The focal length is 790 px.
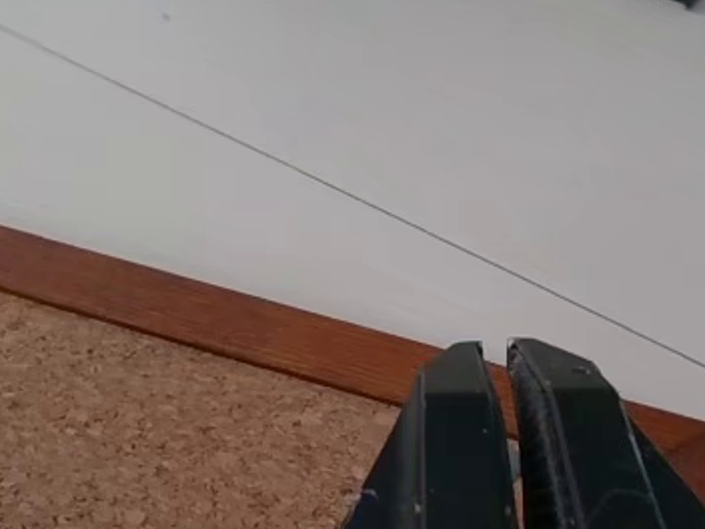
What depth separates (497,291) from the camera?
0.21m

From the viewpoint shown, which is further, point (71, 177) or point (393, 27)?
point (393, 27)

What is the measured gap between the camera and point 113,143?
0.25 metres

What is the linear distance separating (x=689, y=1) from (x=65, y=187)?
0.900 feet

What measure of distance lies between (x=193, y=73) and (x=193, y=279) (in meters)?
0.12

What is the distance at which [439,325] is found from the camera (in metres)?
0.20

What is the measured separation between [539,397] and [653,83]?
0.832 ft

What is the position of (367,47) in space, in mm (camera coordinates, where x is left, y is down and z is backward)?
(-6, -82, -302)

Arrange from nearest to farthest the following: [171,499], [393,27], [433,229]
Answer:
[171,499] < [433,229] < [393,27]

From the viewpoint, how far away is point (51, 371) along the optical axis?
0.567 ft

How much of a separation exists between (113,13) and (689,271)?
228 millimetres

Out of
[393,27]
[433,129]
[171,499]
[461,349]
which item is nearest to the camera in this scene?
[461,349]

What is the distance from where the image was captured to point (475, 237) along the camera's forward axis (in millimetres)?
229

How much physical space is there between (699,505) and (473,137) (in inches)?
8.25

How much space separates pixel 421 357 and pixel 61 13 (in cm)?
21.1

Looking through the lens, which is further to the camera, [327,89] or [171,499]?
[327,89]

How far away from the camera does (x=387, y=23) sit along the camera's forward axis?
316mm

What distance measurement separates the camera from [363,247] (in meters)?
0.22

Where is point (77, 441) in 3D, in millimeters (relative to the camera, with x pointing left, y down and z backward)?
(55, 36, -160)

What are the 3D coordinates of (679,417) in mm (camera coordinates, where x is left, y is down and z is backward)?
(-72, 34, -167)

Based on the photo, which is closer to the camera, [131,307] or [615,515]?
[615,515]

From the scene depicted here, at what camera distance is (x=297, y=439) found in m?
0.16

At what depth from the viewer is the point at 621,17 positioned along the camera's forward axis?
33.4 centimetres
